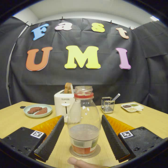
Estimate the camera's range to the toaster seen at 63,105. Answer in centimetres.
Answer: Approximately 31.5 centimetres.
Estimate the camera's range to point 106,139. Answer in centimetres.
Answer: Approximately 20.2 centimetres.
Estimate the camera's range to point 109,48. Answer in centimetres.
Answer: Approximately 72.8 centimetres.
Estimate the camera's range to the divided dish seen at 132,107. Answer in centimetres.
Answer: Approximately 44.5 centimetres.
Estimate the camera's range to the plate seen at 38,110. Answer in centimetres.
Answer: Approximately 41.5 centimetres.
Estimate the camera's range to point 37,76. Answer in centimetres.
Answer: Approximately 64.8 centimetres.
